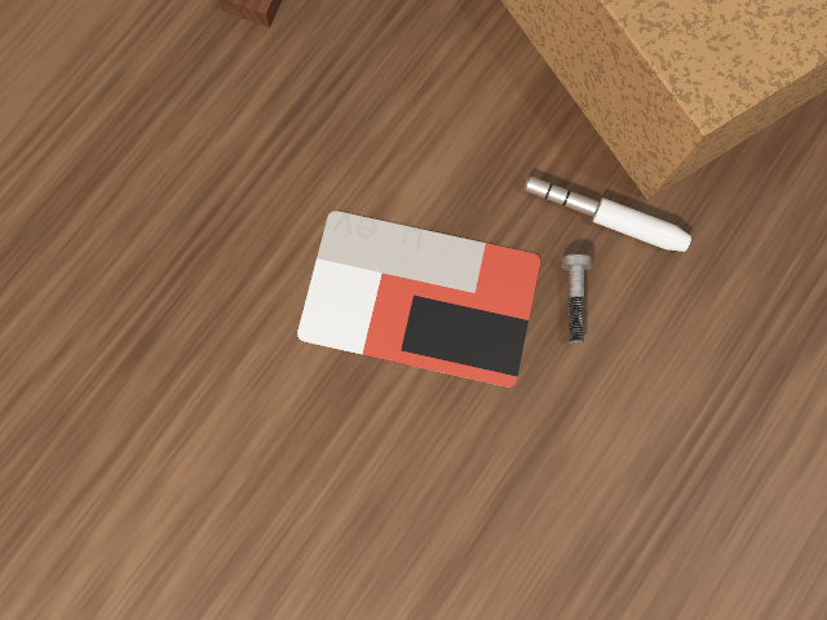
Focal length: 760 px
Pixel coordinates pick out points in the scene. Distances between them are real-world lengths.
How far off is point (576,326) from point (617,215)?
4.7 cm.
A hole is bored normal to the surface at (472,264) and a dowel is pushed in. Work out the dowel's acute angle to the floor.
90 deg.
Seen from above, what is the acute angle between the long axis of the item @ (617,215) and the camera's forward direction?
69 deg.
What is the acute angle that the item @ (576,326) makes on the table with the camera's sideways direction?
87 deg.
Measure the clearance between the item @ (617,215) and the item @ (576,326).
1.5 cm.
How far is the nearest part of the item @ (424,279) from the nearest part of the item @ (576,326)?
0.8 cm.
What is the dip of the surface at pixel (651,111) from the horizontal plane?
90 deg.
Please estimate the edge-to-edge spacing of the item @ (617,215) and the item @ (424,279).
2.1 cm.
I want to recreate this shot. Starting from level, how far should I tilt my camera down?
78 deg.
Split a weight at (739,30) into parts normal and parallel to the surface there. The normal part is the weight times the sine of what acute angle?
90 deg.
